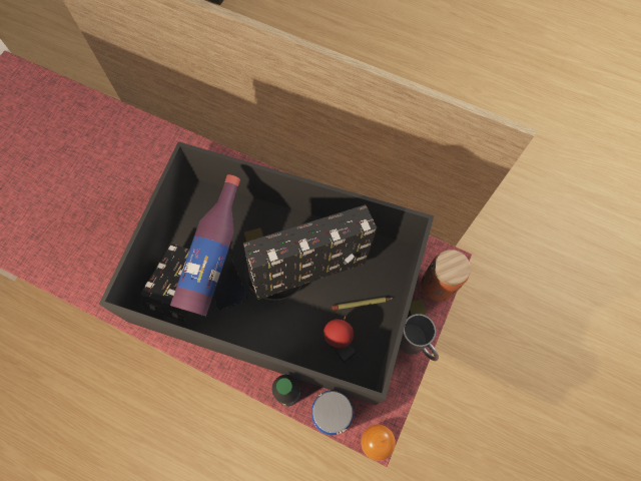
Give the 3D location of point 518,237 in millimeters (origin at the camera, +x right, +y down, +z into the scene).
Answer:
(769, -10, 2009)

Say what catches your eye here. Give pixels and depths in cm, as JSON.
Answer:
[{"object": "bottle", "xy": [207, 254], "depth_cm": 105.7}, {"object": "mug", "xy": [419, 335], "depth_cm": 119.2}, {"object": "jar", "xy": [332, 412], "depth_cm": 100.6}]

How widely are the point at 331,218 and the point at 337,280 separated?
0.229 m

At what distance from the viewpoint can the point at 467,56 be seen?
2323mm

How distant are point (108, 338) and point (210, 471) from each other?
0.594 meters

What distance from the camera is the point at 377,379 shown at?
1157 millimetres

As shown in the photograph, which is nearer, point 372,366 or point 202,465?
point 372,366

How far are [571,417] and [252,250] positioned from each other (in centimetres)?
137.9

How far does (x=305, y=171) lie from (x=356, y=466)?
103.5 centimetres

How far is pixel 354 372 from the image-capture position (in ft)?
3.812

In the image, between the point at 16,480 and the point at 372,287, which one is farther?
the point at 16,480

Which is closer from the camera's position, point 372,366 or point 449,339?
point 372,366

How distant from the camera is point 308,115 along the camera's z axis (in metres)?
1.564

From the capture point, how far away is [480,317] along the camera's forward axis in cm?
189.6

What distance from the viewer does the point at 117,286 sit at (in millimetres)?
1081

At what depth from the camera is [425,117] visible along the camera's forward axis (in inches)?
52.08

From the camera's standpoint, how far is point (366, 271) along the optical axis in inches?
49.12

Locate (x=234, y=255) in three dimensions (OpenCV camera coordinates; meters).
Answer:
(-0.209, 0.035, 1.260)
